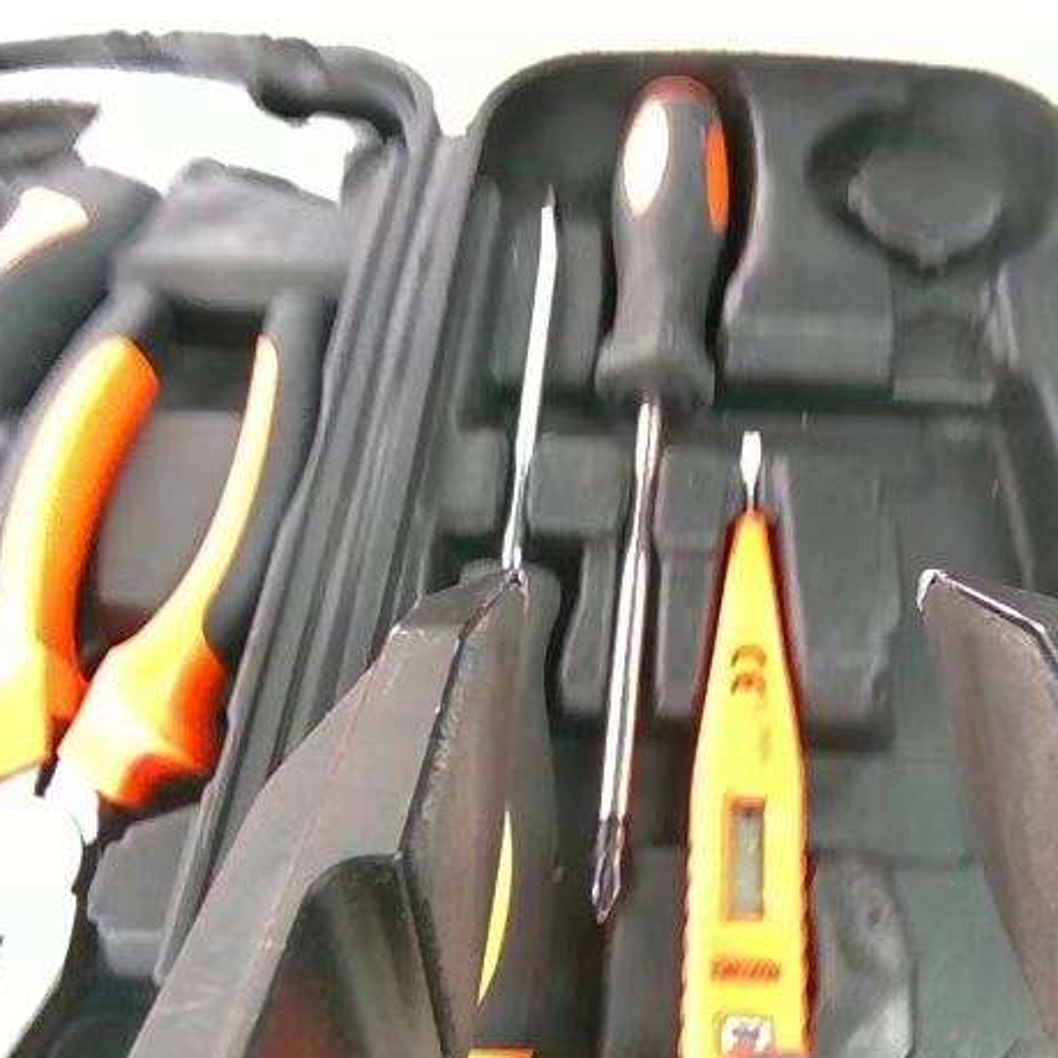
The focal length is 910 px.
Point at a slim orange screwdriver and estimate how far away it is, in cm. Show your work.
Location: (741, 764)
Opposite edges: (690, 798), (805, 798)
Size in pixels = 805 - 690 = 115 px
Actual size ≈ 1.7 cm
Depth = focal length · actual size / size in pixels = 910 · 1.7 / 115 = 13.5 cm
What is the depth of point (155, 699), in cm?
13.6
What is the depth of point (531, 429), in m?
0.17
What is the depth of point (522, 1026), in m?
0.12
